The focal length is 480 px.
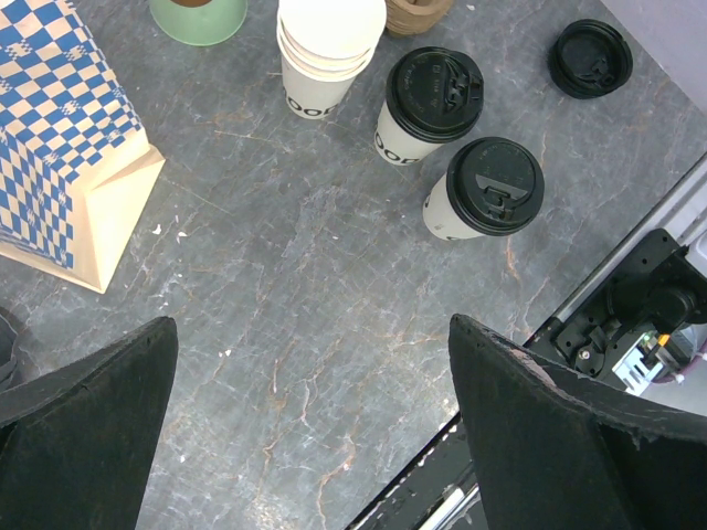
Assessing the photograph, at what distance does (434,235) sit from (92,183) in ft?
1.14

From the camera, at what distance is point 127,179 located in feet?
1.44

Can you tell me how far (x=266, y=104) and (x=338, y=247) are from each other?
175mm

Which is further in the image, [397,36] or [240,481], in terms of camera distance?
[397,36]

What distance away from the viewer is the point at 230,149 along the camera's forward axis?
499 mm

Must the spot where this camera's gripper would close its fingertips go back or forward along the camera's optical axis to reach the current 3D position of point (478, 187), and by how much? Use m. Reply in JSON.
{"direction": "forward", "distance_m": 0.273}

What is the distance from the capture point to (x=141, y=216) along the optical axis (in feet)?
1.54

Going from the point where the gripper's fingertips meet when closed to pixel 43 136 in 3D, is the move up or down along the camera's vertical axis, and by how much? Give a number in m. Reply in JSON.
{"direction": "up", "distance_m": 0.107}

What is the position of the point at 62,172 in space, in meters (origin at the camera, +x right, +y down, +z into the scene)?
(-0.225, -0.071, 0.350)

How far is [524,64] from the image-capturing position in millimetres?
589

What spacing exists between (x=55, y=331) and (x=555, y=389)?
479 mm

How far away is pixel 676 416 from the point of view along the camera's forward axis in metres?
0.08

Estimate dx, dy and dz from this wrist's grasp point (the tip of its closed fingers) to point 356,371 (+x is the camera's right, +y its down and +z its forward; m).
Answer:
(0.015, 0.091, 0.347)

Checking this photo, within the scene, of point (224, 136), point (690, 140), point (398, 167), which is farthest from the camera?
point (690, 140)

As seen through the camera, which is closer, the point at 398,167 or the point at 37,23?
the point at 37,23

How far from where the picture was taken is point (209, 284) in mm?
476

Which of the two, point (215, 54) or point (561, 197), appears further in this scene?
point (561, 197)

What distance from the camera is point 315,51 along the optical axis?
383 mm

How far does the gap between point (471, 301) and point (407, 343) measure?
87 mm

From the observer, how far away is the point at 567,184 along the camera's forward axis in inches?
22.78

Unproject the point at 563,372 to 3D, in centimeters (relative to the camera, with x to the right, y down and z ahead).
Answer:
(4.3, 2.2, 10.0)

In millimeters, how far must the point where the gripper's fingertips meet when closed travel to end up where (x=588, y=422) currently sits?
88

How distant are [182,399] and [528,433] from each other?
1.395 feet

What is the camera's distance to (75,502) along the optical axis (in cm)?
8.2

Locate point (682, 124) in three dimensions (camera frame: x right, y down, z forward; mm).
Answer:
(409, -176, 625)

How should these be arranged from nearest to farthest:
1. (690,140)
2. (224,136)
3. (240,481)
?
1. (240,481)
2. (224,136)
3. (690,140)

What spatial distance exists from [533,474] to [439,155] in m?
0.49
